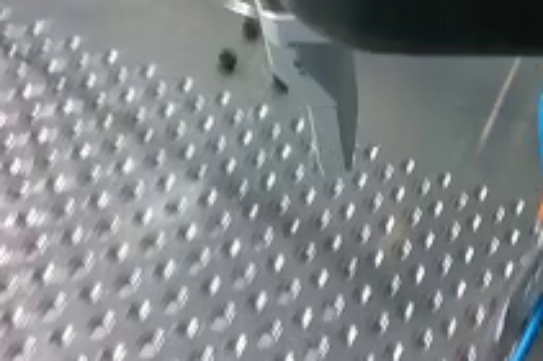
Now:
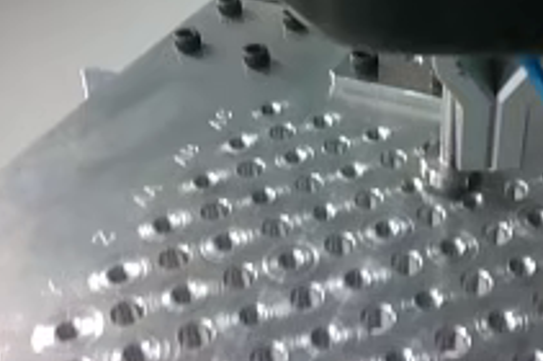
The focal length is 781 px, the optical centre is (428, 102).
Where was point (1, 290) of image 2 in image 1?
out of view
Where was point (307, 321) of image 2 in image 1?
out of view
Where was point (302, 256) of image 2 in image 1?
out of view
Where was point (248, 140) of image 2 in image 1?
out of view
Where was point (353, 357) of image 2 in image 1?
out of view
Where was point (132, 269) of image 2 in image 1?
out of view
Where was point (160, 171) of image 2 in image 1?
out of view
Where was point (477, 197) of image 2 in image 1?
out of view
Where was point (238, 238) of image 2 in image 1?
out of view
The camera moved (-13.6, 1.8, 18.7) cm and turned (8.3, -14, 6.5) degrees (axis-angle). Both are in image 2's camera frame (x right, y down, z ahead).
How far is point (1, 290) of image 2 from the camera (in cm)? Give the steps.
Same point in image 1: out of view, so can't triangulate
Estimated depth ≈ 20.9 cm
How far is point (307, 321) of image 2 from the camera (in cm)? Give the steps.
Same point in image 1: out of view, so can't triangulate
Estimated depth ≈ 20.1 cm
